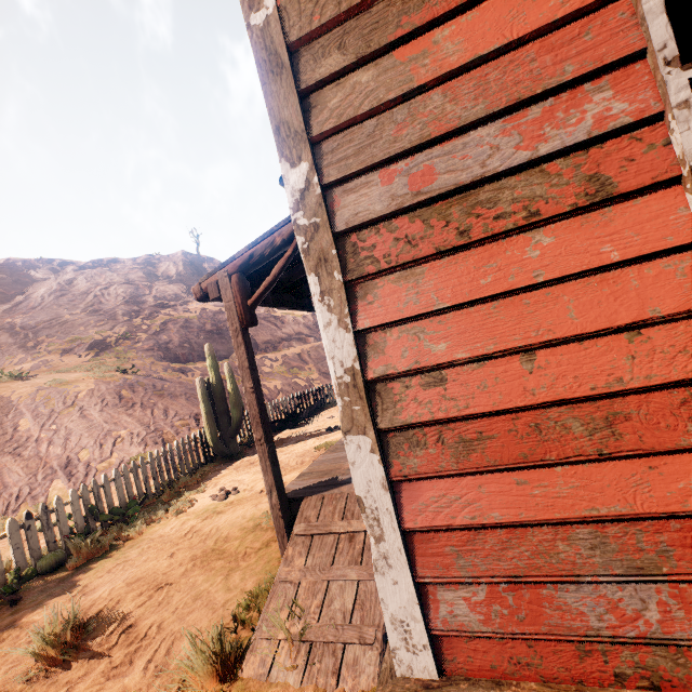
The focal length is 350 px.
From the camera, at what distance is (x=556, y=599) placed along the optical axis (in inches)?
50.4

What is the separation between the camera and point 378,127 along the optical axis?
1.41m

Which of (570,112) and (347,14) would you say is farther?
(347,14)

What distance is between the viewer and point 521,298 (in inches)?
50.2

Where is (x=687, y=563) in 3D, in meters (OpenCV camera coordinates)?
(1.12, 0.72, 1.14)

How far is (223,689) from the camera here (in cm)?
241

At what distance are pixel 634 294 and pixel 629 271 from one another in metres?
0.08

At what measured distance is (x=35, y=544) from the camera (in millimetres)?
5172

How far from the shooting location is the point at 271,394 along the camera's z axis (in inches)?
747

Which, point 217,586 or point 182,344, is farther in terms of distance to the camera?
point 182,344

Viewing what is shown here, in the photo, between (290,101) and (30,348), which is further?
(30,348)

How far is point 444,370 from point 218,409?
9.74m

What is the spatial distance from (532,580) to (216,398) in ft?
32.2

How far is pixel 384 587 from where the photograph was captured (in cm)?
147

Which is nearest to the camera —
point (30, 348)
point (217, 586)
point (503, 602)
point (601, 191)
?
point (601, 191)

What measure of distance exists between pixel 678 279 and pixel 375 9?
1519mm

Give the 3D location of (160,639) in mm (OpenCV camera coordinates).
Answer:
(-1651, 2613, 3080)

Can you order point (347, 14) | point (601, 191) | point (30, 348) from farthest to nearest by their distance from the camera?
point (30, 348) > point (347, 14) > point (601, 191)

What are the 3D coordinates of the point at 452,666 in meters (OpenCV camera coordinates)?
(0.43, 1.30, 1.41)

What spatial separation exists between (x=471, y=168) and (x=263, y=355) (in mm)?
24149

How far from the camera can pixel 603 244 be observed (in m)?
1.18

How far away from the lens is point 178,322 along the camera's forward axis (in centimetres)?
2650

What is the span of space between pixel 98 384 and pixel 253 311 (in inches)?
525
